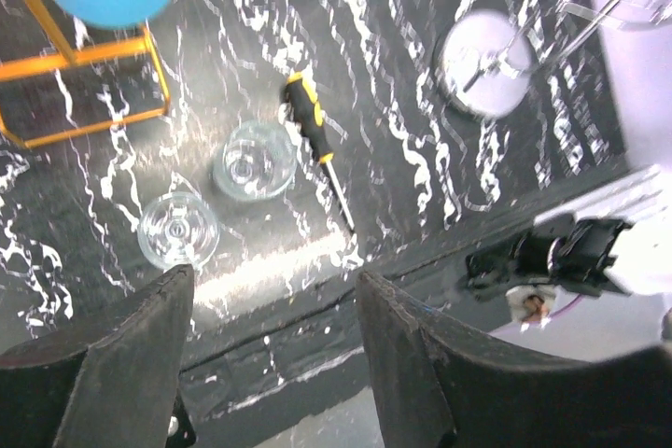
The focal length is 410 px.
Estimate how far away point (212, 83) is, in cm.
45.3
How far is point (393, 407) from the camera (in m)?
0.103
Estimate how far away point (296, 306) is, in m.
0.493
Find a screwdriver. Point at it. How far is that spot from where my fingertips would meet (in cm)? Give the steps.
Where the fingertips would meet: at (272, 276), depth ≈ 14.9 cm
Screwdriver: at (299, 92), depth ≈ 45.7 cm
Forward = object depth − fingertip depth = 45.7 − 14.9 = 30.8 cm
Right of the fingertips ≈ 2.5 cm
Down from the fingertips ≈ -17.1 cm
Straight-line distance = √(forward² + right² + down²) = √(30.8² + 2.5² + (-17.1)²) = 35.3 cm
